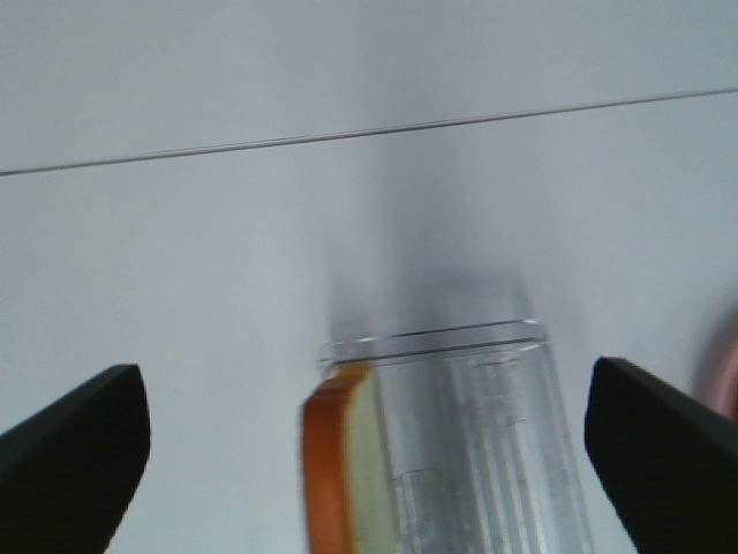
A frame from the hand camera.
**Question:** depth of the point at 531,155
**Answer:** ~400 millimetres.

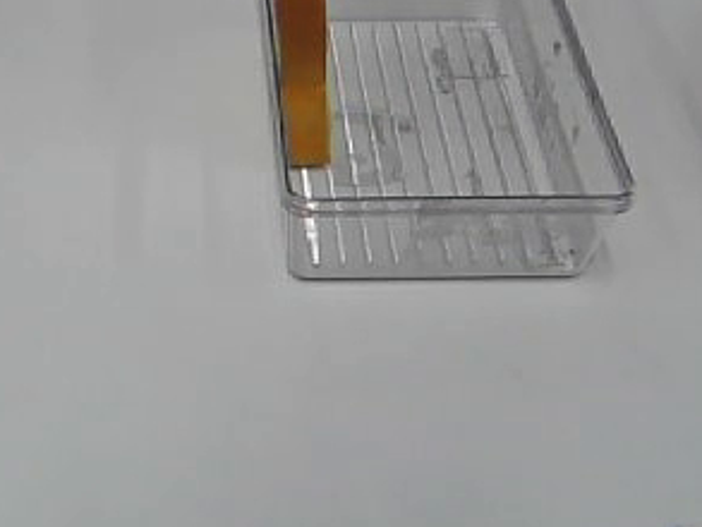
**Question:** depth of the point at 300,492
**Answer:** ~411 millimetres.

